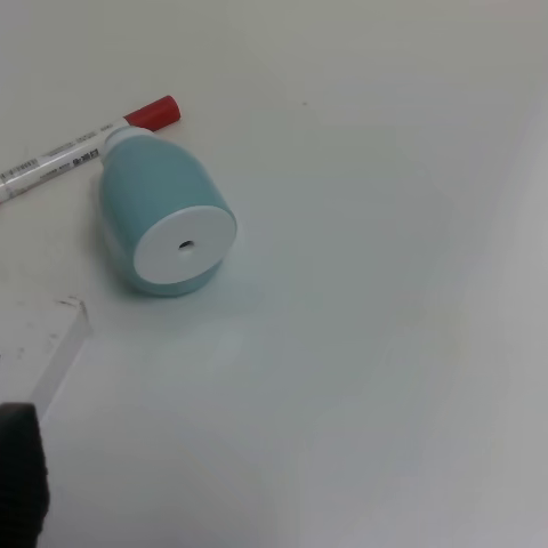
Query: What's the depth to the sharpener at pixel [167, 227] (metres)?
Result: 0.365 m
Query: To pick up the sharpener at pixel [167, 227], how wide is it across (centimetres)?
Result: 6.6 cm
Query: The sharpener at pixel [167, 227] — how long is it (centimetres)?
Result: 10.3 cm
